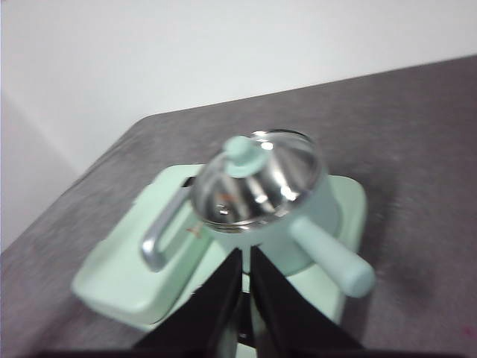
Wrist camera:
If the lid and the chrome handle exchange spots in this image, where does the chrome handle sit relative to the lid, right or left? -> Right
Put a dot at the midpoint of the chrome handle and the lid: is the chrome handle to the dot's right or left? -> Left
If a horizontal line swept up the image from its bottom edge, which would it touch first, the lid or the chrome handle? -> The chrome handle
